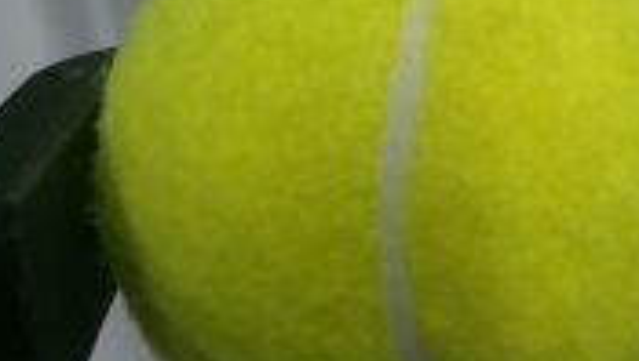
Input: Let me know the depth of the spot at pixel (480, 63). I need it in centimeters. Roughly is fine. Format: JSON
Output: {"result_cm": 7}
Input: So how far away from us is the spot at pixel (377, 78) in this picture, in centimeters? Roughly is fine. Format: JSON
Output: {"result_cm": 7}
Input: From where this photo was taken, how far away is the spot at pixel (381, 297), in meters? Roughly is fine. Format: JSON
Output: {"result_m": 0.07}
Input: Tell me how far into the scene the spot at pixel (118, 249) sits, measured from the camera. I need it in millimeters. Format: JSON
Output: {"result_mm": 82}
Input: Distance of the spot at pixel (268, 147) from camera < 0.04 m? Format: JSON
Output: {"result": false}
